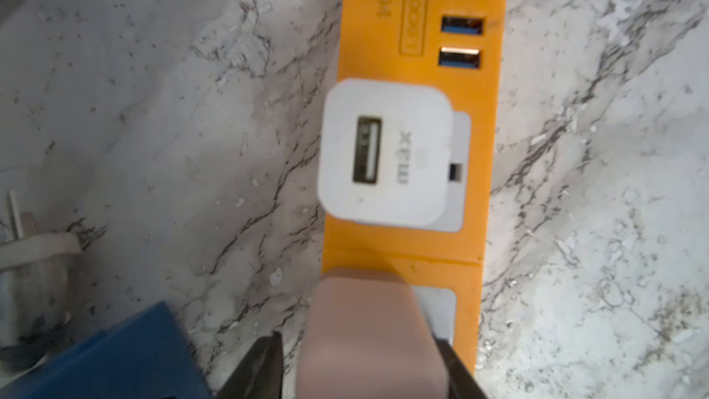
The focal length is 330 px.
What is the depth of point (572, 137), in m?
0.130
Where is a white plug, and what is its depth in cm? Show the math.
Pixel: (385, 154)
Edge pixels: (321, 147), (449, 159)
Size in the image = √((449 − 321)² + (159 − 147)²) = 129 px
Actual size ≈ 2.5 cm
Distance = focal length × actual size ÷ size in the image = 330 × 2.5 ÷ 129 = 6.4 cm
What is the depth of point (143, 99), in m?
0.133
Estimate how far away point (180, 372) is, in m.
0.119
